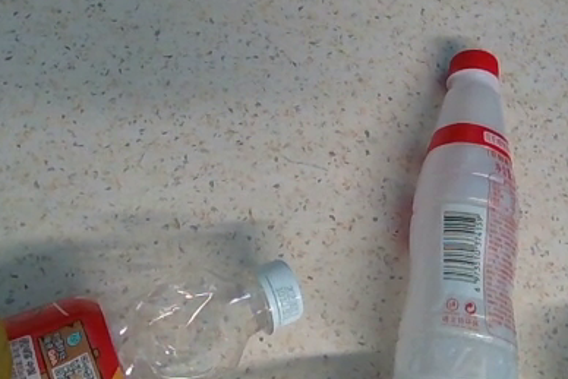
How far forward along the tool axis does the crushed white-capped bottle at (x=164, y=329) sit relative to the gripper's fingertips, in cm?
Roughly 13.8 cm ahead of the tips.

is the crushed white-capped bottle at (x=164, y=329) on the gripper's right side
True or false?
False

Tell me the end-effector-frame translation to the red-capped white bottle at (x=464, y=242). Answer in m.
In the end effector's frame, the offset from the fingertips to the red-capped white bottle at (x=464, y=242) is 0.084 m to the right, 0.096 m down and 0.155 m forward.

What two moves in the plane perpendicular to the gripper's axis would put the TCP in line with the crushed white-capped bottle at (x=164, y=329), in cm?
You'd move 6.1 cm to the left and 13.8 cm down.

